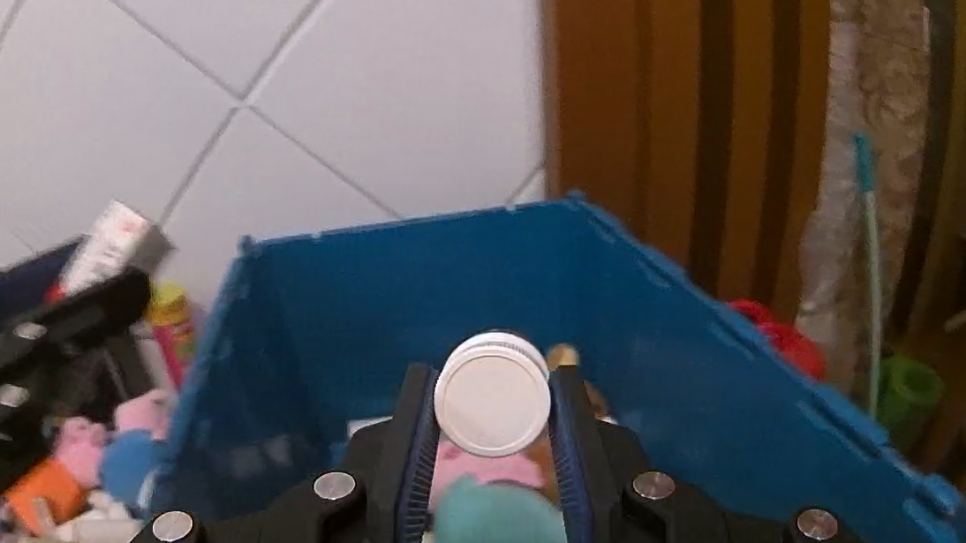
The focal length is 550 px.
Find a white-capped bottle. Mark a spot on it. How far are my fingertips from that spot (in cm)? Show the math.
Where the fingertips would meet: pixel (499, 386), depth: about 12.9 cm
White-capped bottle: pixel (493, 393), depth: about 10.8 cm
Ahead = object depth - fingertip depth = 10.8 - 12.9 = -2.1 cm
Right of the fingertips: about -0.1 cm
Down from the fingertips: about -0.5 cm
Total distance = sqrt(ahead^2 + right^2 + down^2) = sqrt((-2.1)^2 + (-0.1)^2 + (-0.5)^2) = 2.2 cm
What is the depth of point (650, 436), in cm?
48.2
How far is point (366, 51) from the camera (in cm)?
72.7
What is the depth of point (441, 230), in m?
0.641
